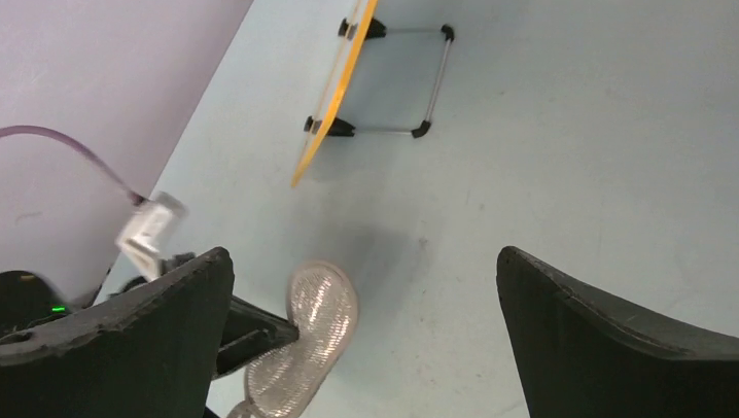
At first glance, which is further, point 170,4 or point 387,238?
point 170,4

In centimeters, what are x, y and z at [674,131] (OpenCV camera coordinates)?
(27.3, -7.0, 39.4)

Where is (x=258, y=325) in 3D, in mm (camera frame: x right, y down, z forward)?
(-98, 103, 391)

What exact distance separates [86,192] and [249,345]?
20.53 inches

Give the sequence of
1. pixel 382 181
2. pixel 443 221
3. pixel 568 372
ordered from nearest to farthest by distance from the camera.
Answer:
1. pixel 568 372
2. pixel 443 221
3. pixel 382 181

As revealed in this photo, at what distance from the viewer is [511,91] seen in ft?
1.592

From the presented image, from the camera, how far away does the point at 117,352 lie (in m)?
0.081

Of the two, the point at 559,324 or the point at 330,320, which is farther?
the point at 330,320

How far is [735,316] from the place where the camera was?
330mm

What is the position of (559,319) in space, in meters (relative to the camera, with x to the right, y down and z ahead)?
(0.043, 0.025, 0.100)

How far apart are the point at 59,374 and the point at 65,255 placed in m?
0.805

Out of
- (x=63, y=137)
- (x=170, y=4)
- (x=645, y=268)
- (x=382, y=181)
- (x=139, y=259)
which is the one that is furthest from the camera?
(x=170, y=4)

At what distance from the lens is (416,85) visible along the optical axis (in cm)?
54.8

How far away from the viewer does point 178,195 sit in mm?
694

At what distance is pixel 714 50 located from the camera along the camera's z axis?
1.328 feet

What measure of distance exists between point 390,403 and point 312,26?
0.557 meters

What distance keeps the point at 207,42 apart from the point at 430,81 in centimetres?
51.4

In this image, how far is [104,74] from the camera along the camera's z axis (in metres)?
0.707

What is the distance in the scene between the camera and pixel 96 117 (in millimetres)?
713

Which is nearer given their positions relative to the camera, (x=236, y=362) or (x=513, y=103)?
(x=236, y=362)

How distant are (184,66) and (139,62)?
0.085 metres

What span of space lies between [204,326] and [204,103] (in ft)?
2.328

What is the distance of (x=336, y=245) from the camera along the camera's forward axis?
52.0cm
